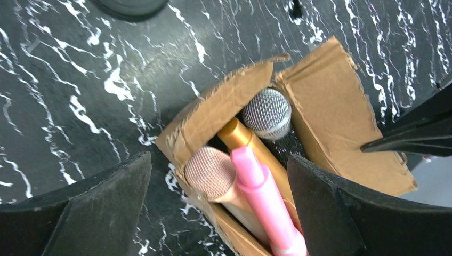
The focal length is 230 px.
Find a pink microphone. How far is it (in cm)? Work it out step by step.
Location: (256, 185)
Opposite edges: (253, 211), (281, 196)
Apparent span = √((281 - 253)² + (211 - 196)²) = 32 px
True span ≈ 3.0 cm
Distance from the camera = focal length · true span / apparent span = 230 · 3.0 / 32 = 21.6 cm
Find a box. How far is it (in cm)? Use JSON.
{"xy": [333, 118], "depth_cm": 23.8}
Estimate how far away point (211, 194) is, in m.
0.210
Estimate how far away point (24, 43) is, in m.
0.252
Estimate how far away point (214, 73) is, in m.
0.347
